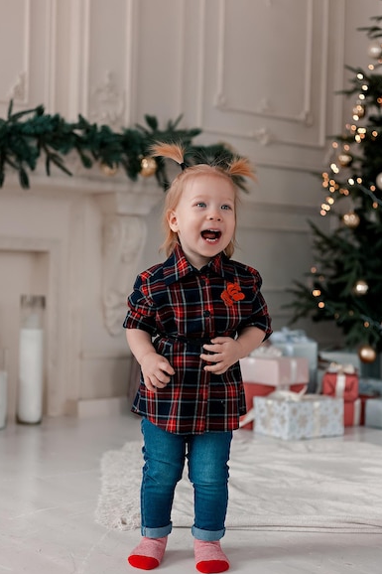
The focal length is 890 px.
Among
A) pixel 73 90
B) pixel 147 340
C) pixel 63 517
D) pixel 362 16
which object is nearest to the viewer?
pixel 147 340

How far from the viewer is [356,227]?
14.8 ft

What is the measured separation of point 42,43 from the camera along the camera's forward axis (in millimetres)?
4048

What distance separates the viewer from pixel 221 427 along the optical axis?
199 centimetres

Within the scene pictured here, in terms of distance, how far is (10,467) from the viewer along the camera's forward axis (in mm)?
3032

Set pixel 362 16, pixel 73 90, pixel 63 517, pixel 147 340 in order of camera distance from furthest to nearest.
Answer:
pixel 362 16, pixel 73 90, pixel 63 517, pixel 147 340

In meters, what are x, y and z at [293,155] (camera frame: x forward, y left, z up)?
(5.09, -0.59, 0.75)

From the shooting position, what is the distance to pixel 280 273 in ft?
16.6

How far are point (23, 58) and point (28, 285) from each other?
1.05 meters

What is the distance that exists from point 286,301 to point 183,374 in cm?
315

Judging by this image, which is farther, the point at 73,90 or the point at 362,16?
the point at 362,16

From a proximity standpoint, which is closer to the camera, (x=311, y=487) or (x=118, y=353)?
(x=311, y=487)

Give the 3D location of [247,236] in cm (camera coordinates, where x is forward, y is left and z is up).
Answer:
(489, -31, 28)

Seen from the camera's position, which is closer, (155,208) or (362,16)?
(155,208)

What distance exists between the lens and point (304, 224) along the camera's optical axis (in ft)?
17.0

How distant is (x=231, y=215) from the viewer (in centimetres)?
204

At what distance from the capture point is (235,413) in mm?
2013

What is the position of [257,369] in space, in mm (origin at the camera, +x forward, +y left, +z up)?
(3969, -297, -370)

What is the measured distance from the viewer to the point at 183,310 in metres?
1.99

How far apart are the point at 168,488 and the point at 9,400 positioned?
7.49 ft

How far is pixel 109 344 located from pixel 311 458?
136 centimetres

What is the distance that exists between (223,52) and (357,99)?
1.05 meters

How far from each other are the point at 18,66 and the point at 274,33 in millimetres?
1661
